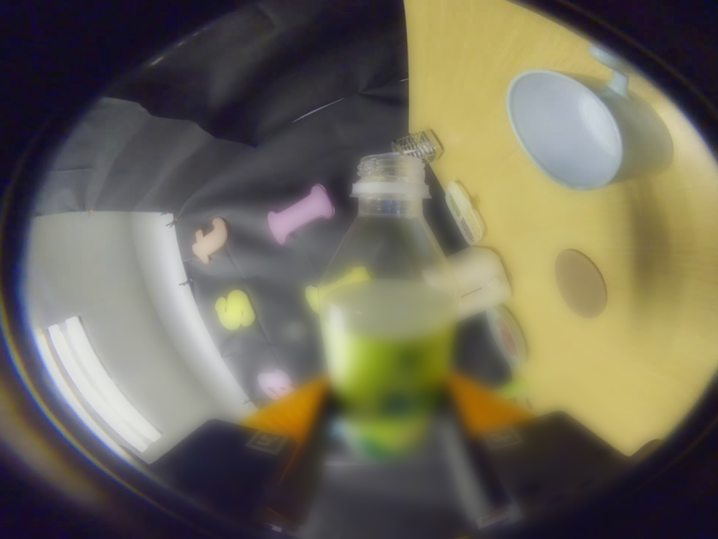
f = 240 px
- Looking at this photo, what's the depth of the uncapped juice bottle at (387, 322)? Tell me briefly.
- The uncapped juice bottle at (387, 322) sits about 7.6 cm away.
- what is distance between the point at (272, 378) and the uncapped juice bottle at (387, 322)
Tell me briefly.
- My estimate is 118.5 cm.
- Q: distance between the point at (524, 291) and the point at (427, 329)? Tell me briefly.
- They're about 54.6 cm apart.
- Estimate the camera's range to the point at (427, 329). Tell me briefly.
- The depth is 7.6 cm.
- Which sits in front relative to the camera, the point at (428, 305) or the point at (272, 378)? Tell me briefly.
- The point at (428, 305), by the look of it.
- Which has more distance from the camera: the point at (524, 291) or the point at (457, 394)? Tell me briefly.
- It would be the point at (524, 291).
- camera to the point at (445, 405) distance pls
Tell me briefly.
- 9.1 cm.
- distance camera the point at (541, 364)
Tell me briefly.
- 47.7 cm, roughly.
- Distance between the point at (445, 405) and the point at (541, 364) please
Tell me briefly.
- That's roughly 65.0 cm.
